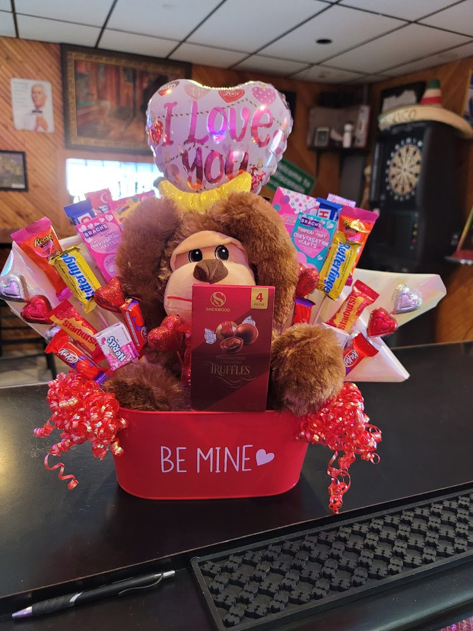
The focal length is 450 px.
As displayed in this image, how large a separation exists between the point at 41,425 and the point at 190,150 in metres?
0.53

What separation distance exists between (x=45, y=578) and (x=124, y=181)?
3755 mm

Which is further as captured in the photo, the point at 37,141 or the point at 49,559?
the point at 37,141

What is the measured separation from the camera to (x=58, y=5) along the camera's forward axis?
8.77ft

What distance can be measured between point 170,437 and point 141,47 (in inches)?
148

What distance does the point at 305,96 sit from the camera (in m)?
4.36

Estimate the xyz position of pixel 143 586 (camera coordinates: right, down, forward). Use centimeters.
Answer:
(-10, 28, 46)

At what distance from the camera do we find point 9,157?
11.8 feet

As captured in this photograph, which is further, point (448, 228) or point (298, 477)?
point (448, 228)

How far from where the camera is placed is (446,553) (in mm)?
503

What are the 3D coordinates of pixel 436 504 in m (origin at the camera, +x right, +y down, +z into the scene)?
(0.26, 0.25, 0.59)

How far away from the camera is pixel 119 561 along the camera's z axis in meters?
0.48

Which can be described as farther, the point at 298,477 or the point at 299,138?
the point at 299,138

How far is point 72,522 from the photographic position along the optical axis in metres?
0.54

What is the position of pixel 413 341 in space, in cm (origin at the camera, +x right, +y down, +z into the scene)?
(139, 20, 351)

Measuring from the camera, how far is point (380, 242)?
357cm

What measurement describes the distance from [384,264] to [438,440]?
2.97 metres

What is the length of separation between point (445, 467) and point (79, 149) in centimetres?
383

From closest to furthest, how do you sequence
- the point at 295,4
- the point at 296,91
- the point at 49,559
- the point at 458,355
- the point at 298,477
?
the point at 49,559
the point at 298,477
the point at 458,355
the point at 295,4
the point at 296,91

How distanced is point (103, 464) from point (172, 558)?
23 centimetres

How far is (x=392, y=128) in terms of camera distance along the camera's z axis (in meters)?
3.32

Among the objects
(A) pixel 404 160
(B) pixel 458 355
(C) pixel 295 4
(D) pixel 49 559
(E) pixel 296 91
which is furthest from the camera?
(E) pixel 296 91

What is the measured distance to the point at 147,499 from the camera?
588mm
